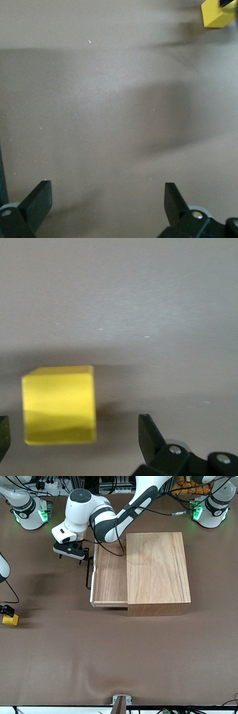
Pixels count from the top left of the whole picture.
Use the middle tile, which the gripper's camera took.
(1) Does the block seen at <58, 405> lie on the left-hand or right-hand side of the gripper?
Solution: left
